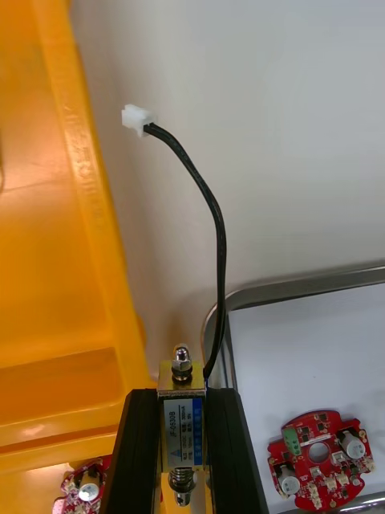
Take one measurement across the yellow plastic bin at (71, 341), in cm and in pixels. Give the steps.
True size ≈ 23.8 cm
Opposite edges: (75, 47), (75, 459)
Apparent size = 459 − 47 = 412 px
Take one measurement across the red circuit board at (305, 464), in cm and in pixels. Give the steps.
True size ≈ 9.0 cm
Opposite edges: (271, 473), (369, 448)
Apparent size = √((369 − 271)² + (473 − 448)²) = 101 px
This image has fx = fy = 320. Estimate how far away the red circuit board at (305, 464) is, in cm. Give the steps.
Depth = focal length × true size / apparent size = 320 × 9.0 / 101 = 28.5 cm
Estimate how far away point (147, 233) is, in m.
0.242
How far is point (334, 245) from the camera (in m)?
0.253
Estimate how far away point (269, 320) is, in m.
0.258
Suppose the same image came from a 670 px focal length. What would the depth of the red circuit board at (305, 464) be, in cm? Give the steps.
Depth = focal length × true size / apparent size = 670 × 9.0 / 101 = 59.7 cm
